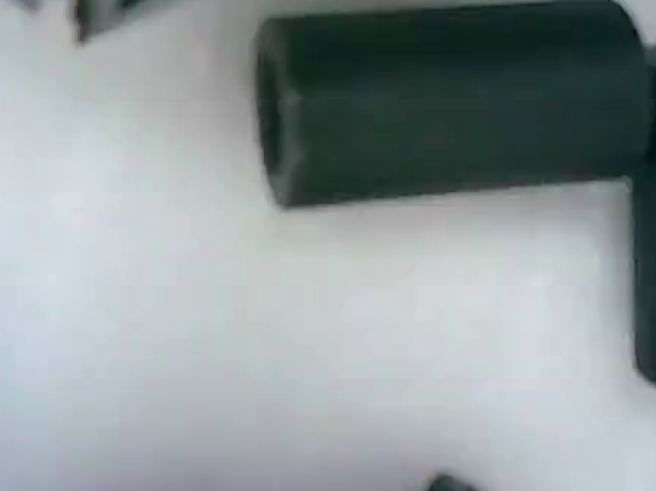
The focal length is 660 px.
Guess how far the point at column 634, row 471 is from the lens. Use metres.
0.077m
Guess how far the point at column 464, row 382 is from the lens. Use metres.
0.069m
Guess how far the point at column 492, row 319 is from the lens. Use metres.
0.068m
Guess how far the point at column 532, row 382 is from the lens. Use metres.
0.071m
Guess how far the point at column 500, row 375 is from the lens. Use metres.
0.070m
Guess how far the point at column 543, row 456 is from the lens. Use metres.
0.073m
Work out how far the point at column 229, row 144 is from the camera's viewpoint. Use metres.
0.059m
